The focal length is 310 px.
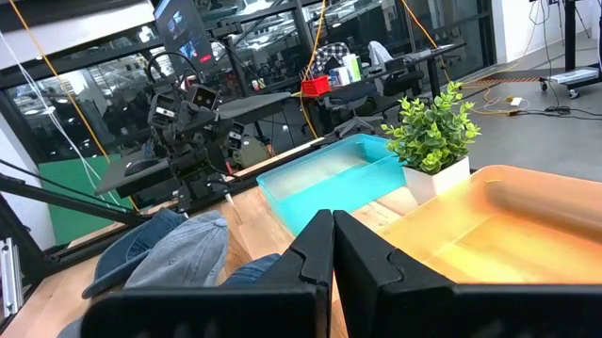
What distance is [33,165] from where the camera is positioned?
9.763 feet

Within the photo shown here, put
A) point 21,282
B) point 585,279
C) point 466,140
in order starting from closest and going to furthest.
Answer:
point 585,279 → point 466,140 → point 21,282

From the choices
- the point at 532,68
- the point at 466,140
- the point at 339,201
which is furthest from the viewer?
the point at 532,68

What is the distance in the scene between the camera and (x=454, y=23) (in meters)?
4.680

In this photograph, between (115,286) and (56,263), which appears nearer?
(115,286)

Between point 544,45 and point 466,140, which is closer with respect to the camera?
point 466,140

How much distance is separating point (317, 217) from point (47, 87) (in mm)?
3864

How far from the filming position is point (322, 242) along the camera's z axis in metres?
0.078

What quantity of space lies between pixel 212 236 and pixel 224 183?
1.389 ft

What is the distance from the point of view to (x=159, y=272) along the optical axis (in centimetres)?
36.5

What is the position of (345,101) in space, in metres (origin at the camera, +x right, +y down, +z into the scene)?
(0.432, -0.660, 2.983)

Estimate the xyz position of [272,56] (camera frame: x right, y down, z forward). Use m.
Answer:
(-0.336, -1.336, 3.658)

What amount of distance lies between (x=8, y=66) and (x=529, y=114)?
492.7cm

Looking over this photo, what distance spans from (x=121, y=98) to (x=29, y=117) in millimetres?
795

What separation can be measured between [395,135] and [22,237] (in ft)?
2.518

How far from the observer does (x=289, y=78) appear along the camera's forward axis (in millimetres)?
3722

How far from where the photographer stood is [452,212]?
1.226ft

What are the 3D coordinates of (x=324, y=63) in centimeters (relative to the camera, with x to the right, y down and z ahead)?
(20.6, -92.1, 267.1)

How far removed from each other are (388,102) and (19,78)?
369.7cm

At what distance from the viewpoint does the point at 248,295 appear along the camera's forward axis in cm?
3.5

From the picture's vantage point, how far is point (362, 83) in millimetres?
2685

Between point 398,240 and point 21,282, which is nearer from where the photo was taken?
point 398,240

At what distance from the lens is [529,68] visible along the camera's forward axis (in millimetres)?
4187
